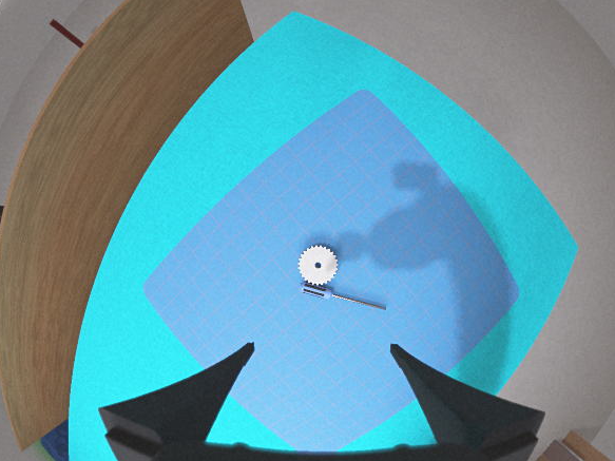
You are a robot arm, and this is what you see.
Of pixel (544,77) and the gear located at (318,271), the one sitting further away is pixel (544,77).
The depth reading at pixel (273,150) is 32.8 centimeters.
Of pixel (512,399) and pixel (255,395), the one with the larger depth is pixel (512,399).
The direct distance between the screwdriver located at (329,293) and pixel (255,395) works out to 19.7 centimeters.
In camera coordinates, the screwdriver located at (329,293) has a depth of 30.4 centimeters.
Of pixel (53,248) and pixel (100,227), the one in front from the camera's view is pixel (53,248).
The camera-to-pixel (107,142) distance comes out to 36.9 centimeters.
